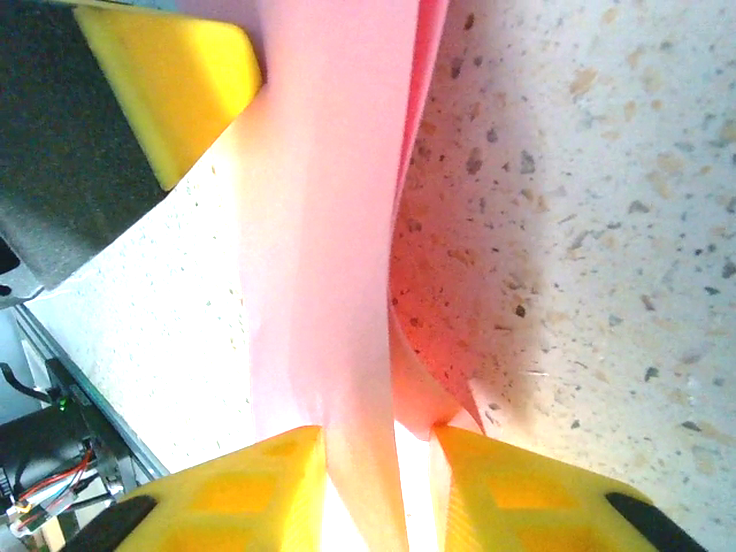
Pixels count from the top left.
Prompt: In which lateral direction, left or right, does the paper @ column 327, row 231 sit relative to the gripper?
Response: left

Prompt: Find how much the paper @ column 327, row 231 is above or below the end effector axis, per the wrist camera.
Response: up: 0.035 m

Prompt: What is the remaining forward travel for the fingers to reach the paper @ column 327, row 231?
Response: 0.033 m

